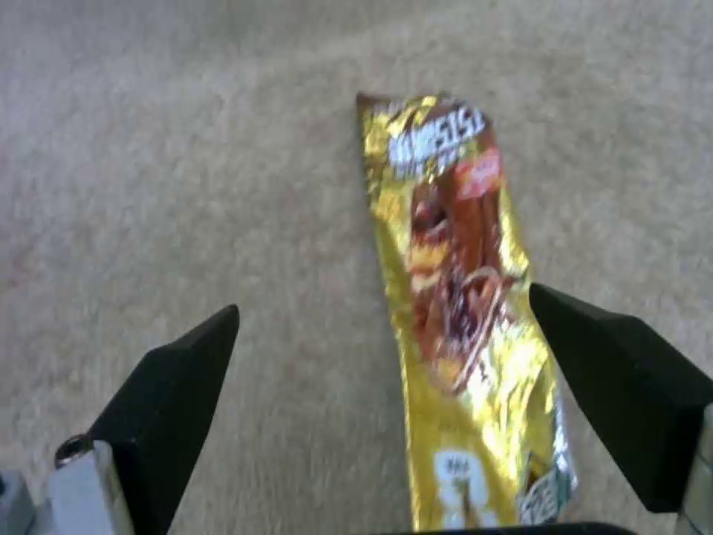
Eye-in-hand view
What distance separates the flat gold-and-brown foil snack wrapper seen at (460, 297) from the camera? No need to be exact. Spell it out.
Seven inches.
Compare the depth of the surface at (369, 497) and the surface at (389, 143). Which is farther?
The surface at (389, 143).
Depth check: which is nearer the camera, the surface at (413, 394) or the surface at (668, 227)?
The surface at (413, 394).
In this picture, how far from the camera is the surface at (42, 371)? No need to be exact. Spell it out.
Seven inches.
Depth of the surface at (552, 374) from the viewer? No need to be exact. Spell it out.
Six inches.
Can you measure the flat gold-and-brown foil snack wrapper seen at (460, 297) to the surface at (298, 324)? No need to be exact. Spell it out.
Three inches.
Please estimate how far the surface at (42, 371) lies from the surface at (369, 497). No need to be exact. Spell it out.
Six inches.
